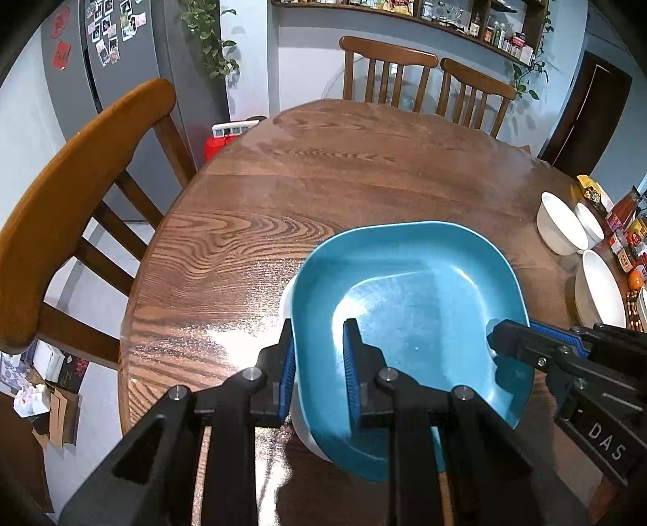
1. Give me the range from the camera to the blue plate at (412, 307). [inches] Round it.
5 in
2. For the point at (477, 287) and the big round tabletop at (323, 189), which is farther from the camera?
The big round tabletop at (323, 189)
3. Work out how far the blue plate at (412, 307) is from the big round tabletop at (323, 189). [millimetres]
187 mm
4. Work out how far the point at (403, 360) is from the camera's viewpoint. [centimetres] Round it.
12 cm
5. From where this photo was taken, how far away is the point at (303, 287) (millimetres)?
121 mm
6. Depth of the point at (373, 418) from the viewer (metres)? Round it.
0.06 m
